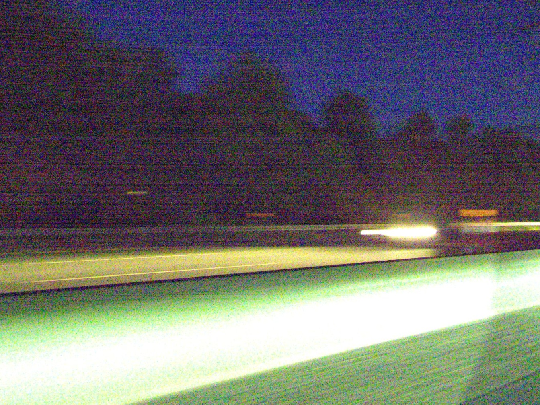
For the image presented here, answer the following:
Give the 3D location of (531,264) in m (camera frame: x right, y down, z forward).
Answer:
(4.31, 0.98, 7.00)

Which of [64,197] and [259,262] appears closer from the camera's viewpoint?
[259,262]

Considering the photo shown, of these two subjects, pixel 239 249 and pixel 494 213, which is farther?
pixel 494 213

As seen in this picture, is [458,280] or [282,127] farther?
[282,127]

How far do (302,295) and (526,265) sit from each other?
15.2 ft

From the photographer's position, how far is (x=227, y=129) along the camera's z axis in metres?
26.4

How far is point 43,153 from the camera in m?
22.4

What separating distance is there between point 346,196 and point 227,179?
35.6 feet

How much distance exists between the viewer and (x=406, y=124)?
2230 inches

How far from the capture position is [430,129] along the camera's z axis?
181 feet

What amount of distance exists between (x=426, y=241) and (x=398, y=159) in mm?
32513

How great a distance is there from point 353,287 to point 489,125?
70.2m

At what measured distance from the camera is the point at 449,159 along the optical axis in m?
55.7

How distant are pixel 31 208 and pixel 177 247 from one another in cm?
849

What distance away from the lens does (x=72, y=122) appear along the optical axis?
2517 cm

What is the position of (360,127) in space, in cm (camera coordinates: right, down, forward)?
(917, -738, 4163)

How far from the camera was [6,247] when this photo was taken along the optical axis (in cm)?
1625

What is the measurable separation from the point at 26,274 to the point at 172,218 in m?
14.6

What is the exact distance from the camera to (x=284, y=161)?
3071cm

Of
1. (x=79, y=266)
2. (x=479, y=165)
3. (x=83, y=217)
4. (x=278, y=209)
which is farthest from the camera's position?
(x=479, y=165)

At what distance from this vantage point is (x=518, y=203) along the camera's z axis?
167 ft

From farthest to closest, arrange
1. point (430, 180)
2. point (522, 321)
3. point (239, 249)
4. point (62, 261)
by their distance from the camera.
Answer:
point (430, 180) → point (239, 249) → point (62, 261) → point (522, 321)

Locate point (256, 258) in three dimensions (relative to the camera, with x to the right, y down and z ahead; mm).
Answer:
(-448, 1671, 12362)
